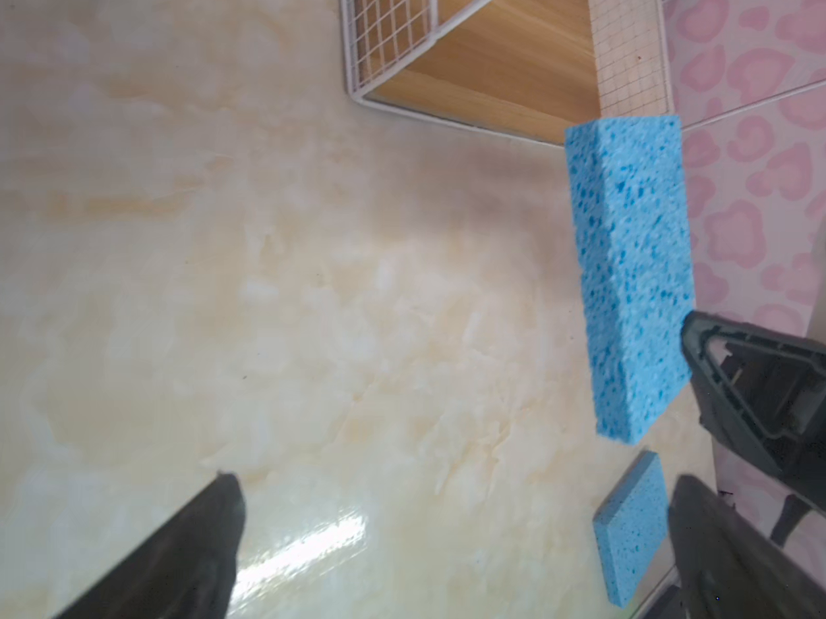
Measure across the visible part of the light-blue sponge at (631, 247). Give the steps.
Real size ≈ 12.0 cm
Edge pixels: (621, 118), (646, 430)
Size in pixels = √((646 − 621)² + (430 − 118)²) = 313 px
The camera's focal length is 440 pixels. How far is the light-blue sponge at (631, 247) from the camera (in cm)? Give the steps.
Depth = focal length × real size ÷ size in pixels = 440 × 12.0 ÷ 313 = 16.9 cm
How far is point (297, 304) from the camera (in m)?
0.242
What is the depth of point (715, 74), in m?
0.660
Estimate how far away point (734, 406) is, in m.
0.220
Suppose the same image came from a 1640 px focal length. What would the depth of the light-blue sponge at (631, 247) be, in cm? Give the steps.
Depth = focal length × real size ÷ size in pixels = 1640 × 12.0 ÷ 313 = 62.9 cm
